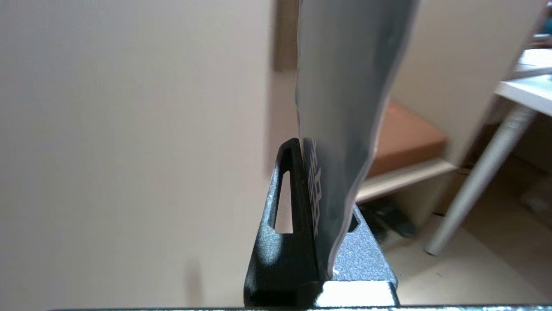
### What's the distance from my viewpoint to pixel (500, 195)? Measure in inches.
About 56.6 inches from the camera.

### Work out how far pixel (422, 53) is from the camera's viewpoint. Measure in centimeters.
I'd say 92.6 centimeters.

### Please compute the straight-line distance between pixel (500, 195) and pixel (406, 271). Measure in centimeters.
It comes to 79.6 centimeters.

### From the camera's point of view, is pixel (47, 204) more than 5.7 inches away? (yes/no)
yes

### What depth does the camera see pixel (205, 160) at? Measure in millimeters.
That's 356 millimeters.

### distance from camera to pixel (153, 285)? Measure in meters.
I'd say 0.436 meters.

